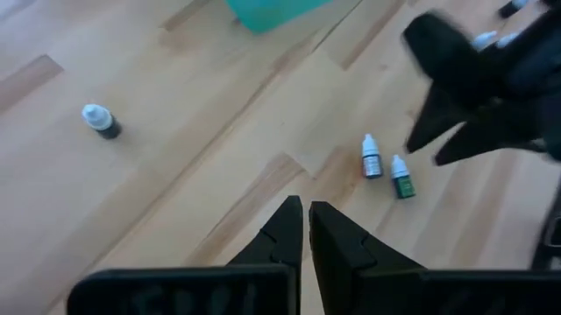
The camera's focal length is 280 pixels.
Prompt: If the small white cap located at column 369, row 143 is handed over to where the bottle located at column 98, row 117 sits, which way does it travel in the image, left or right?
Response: left

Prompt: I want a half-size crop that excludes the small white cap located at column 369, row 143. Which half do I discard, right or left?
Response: right

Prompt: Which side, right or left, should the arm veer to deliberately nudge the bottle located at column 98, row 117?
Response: left

